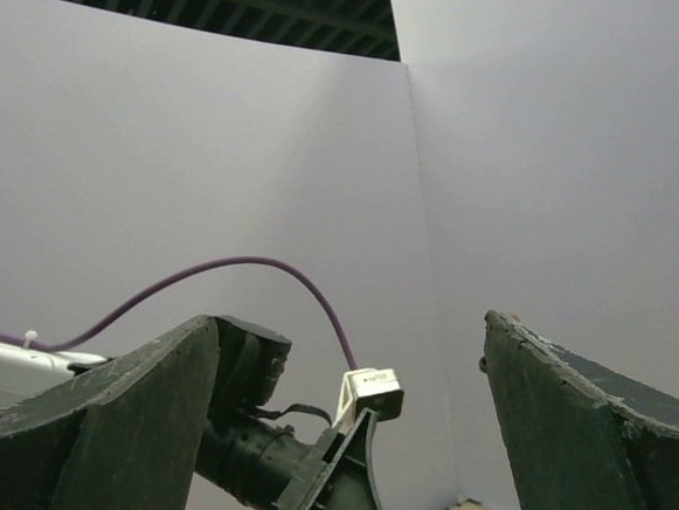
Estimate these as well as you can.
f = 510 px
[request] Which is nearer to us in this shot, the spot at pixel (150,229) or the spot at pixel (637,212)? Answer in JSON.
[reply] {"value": "spot at pixel (637,212)"}
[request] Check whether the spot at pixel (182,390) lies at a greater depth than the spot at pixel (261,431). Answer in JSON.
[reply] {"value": false}
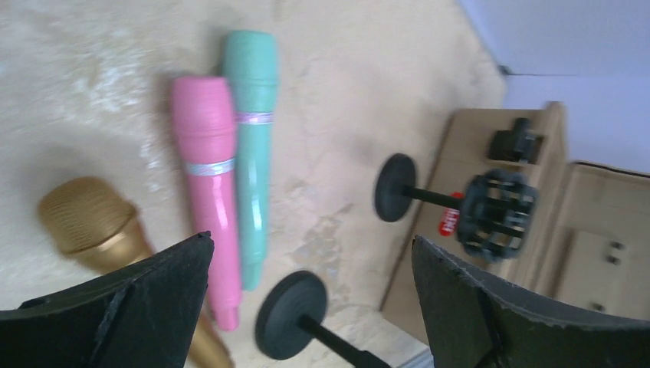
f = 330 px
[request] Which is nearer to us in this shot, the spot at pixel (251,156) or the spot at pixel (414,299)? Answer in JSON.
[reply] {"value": "spot at pixel (251,156)"}
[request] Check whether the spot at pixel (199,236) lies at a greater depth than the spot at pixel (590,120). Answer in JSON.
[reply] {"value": false}
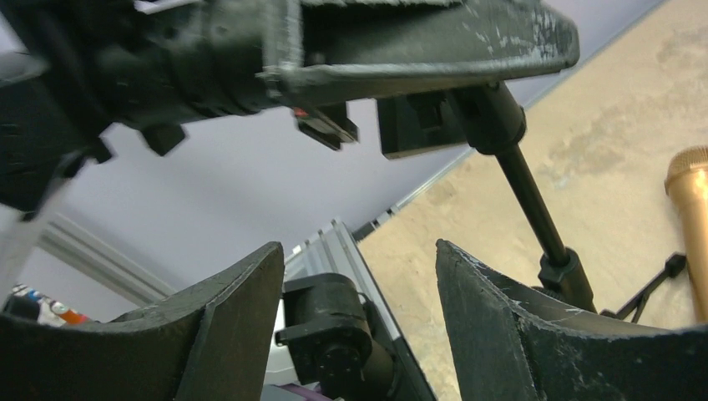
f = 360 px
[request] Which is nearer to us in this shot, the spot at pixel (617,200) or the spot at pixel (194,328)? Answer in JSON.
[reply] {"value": "spot at pixel (194,328)"}
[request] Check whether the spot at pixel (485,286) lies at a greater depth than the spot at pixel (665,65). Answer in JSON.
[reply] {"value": false}
